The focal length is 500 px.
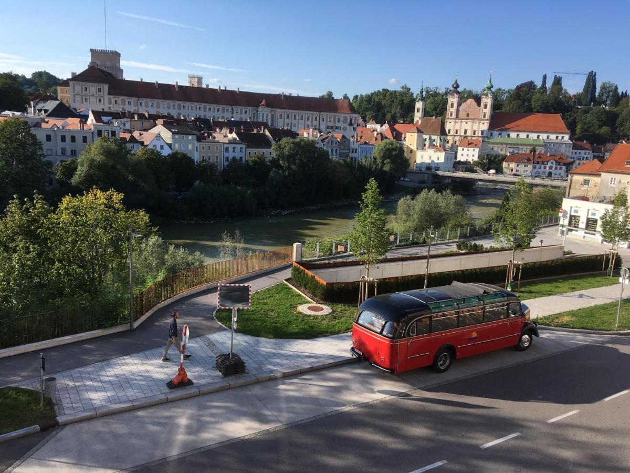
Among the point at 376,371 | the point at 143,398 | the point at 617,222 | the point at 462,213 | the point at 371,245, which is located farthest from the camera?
the point at 462,213

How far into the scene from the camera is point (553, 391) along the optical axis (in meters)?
11.0

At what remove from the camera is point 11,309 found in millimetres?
13359

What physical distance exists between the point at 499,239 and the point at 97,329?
1623 centimetres

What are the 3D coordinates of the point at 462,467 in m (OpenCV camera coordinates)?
(2.43, 3.79, 8.16)

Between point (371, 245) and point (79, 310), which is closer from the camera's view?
point (79, 310)

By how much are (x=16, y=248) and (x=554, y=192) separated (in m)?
54.5

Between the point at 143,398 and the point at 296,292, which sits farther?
the point at 296,292

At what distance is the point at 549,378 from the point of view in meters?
11.7

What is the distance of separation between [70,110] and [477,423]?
3099 inches

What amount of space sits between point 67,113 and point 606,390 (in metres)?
78.4

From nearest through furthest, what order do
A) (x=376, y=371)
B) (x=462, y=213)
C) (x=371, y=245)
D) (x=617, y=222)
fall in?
1. (x=376, y=371)
2. (x=371, y=245)
3. (x=617, y=222)
4. (x=462, y=213)

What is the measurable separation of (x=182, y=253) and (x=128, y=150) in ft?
116

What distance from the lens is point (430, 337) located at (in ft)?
36.7

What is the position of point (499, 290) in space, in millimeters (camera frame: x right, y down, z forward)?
(4766, 1390, 12820)

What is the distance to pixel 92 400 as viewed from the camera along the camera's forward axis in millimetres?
9688

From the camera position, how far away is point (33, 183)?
48.9 meters

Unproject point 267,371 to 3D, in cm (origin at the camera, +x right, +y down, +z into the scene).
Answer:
(-108, 307, 1130)

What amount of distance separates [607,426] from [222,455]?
7.35 metres

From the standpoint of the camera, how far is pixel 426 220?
4116cm

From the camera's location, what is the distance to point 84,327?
1291cm

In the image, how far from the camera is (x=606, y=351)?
535 inches

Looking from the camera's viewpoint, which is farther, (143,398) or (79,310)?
(79,310)
